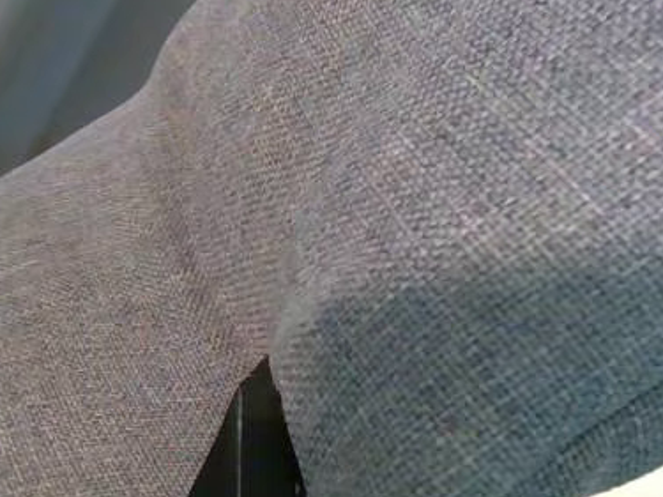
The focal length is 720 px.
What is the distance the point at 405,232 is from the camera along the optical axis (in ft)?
0.227

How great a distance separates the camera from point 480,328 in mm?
64

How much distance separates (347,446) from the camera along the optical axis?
0.225 feet

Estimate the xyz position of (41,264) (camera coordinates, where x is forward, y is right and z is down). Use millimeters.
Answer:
(131, -55, 3)

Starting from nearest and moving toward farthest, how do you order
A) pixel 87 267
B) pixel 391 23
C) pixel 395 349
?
pixel 395 349 < pixel 391 23 < pixel 87 267

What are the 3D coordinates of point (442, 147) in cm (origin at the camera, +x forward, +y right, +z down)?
(7.3, 1.1, -1.0)

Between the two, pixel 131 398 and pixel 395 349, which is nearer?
pixel 395 349

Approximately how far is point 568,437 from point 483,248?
19mm

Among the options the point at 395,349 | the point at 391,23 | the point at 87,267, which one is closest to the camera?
the point at 395,349

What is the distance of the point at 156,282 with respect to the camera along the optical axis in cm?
12.2

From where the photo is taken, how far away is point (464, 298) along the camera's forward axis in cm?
6.5

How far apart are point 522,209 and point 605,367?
0.016 m

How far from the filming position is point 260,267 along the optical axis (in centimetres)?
10.7

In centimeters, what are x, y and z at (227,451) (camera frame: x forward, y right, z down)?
(7.6, -1.1, 2.2)

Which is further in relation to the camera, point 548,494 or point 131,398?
point 131,398

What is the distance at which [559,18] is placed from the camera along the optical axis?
0.075 meters

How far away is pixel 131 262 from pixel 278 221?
0.036 meters

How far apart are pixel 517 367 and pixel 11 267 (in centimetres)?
10.3

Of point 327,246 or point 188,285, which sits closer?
point 327,246

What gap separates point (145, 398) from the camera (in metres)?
0.110

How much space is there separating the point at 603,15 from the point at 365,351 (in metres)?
0.040

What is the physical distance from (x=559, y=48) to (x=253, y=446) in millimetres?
51

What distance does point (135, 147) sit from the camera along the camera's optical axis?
14.3 cm
